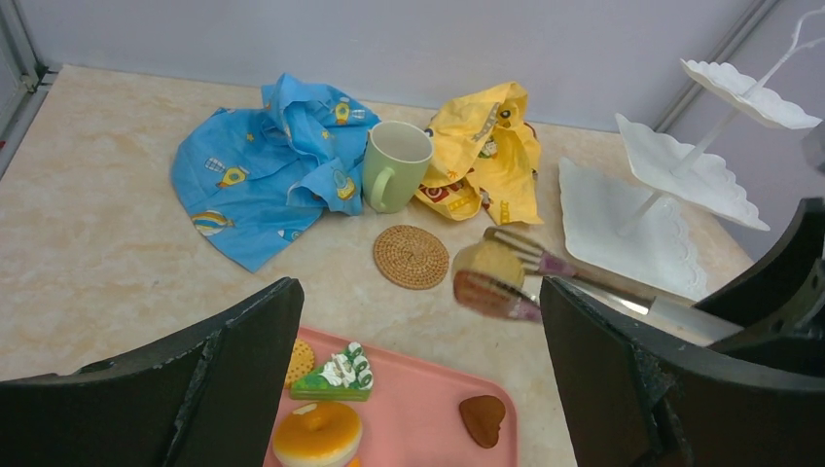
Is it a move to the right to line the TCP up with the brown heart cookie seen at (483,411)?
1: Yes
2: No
1
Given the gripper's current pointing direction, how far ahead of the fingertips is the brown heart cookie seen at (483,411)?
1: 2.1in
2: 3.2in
1
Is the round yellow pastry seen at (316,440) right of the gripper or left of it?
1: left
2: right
1
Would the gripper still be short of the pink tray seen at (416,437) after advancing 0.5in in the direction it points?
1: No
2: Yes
2
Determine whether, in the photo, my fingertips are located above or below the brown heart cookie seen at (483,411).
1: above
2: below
1
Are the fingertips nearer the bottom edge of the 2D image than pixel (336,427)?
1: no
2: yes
1
